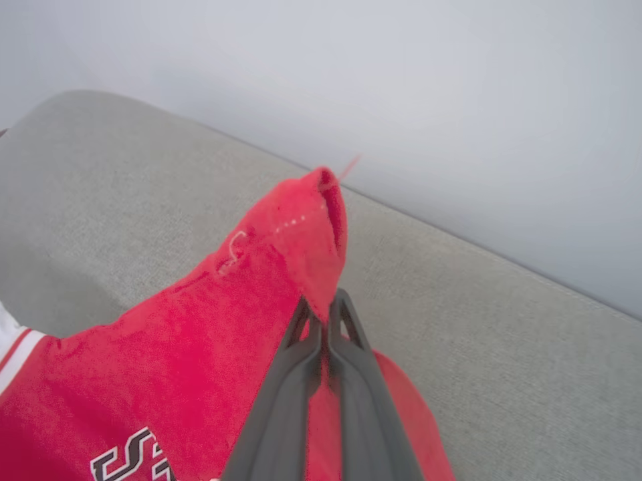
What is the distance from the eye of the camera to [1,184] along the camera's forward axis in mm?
381

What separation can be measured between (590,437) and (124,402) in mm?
357

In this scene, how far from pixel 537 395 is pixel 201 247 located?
32.3 centimetres

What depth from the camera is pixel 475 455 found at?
0.245 meters

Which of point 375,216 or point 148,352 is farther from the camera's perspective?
point 375,216

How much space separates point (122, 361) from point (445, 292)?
27.4 cm

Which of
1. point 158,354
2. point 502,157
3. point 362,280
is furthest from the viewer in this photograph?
point 502,157

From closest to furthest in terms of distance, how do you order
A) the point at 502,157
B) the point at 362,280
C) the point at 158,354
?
1. the point at 158,354
2. the point at 362,280
3. the point at 502,157

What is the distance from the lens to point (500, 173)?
402 millimetres

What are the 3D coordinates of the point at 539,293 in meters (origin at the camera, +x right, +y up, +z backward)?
(0.204, -0.050, -0.307)

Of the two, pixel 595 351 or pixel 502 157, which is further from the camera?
pixel 502 157

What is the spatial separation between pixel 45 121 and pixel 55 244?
0.212 meters

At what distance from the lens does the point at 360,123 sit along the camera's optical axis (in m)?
0.432

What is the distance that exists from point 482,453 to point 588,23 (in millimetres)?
337

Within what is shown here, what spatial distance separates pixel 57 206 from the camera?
1.178 ft

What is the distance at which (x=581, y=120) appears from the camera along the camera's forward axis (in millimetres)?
309

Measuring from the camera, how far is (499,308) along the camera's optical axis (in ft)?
0.983

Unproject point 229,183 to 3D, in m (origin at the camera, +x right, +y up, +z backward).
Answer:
(-0.102, 0.063, -0.368)

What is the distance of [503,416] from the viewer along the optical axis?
25.7 cm

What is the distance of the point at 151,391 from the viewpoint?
239mm

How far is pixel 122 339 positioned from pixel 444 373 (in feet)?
0.842

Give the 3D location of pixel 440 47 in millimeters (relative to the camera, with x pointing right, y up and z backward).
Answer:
(113, 183, -309)

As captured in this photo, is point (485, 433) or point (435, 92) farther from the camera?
point (435, 92)
